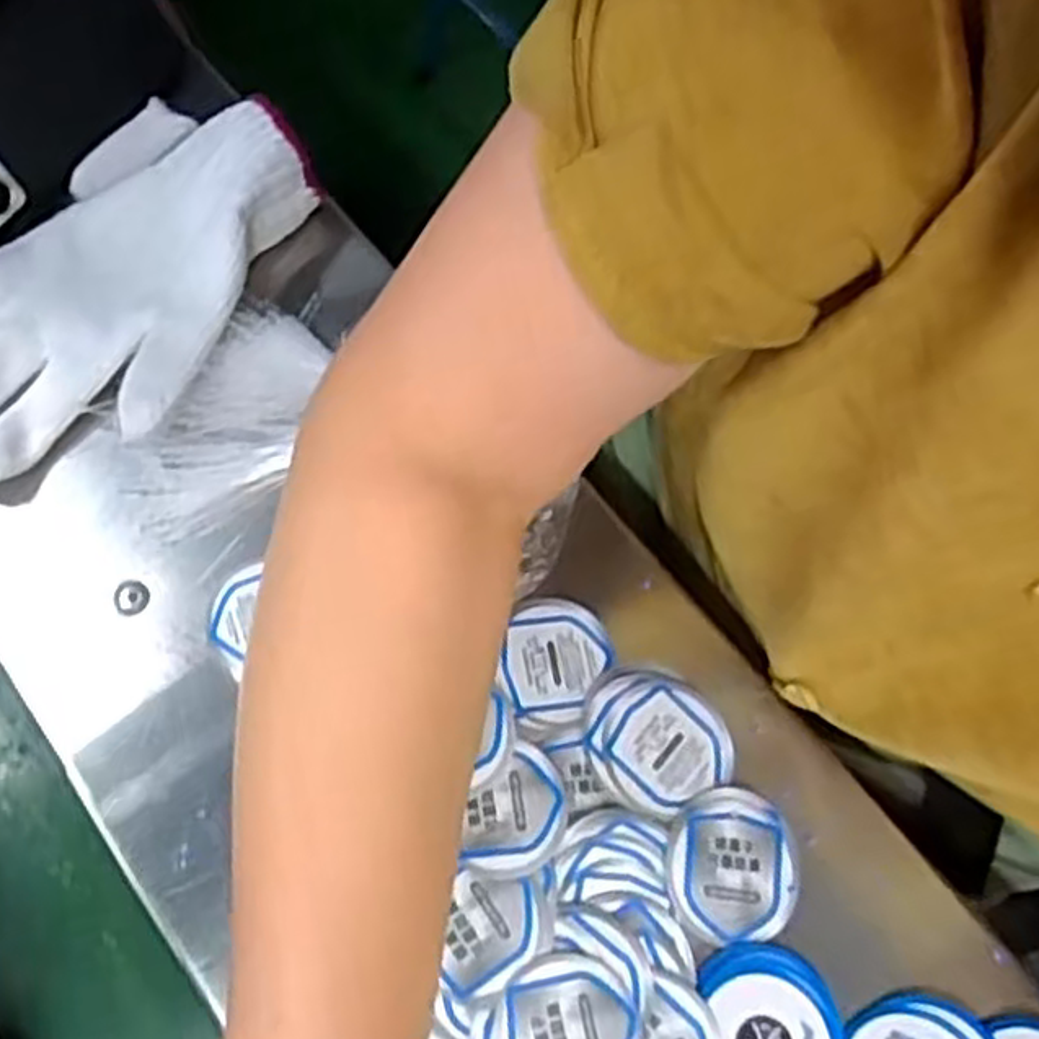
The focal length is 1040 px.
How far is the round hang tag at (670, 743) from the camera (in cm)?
38.7
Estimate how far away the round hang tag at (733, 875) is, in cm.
37.4
